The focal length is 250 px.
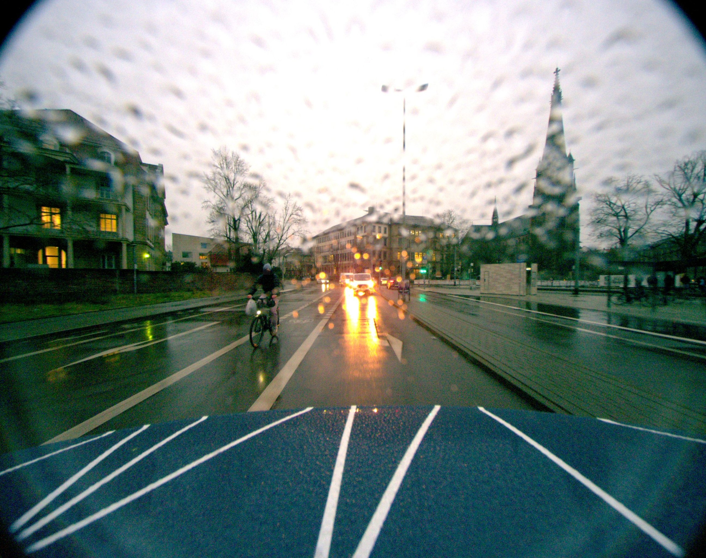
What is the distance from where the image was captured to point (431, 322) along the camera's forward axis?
27.5 feet

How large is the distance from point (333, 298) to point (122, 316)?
40.1ft

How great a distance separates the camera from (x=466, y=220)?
66618 millimetres

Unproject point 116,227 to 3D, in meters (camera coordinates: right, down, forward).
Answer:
(-34.18, -7.83, 35.59)

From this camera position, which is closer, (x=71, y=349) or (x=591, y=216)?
(x=71, y=349)

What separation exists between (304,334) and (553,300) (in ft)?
64.0

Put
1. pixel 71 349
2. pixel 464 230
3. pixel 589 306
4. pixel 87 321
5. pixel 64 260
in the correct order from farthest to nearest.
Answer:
pixel 464 230, pixel 64 260, pixel 589 306, pixel 87 321, pixel 71 349

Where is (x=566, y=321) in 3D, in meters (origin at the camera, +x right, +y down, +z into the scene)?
(8.31, 1.53, 9.72)

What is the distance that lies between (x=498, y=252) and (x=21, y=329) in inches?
3218

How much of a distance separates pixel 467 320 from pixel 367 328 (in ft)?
12.7

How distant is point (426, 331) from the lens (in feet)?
23.1

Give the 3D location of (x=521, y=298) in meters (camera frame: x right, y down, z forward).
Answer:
(12.00, 1.21, 17.80)

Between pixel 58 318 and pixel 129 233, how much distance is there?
98.6 ft

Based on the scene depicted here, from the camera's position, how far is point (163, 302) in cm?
1552

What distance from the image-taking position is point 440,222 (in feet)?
225

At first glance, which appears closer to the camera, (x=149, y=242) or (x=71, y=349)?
(x=71, y=349)

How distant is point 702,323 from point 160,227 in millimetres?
62568

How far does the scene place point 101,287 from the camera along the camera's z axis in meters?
22.2

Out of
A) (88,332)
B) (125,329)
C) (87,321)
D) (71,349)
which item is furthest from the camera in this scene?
(87,321)

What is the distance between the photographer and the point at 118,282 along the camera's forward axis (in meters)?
22.9

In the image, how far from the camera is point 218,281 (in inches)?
1174

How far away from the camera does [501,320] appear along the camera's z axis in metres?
21.9

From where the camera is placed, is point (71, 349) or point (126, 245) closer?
point (71, 349)
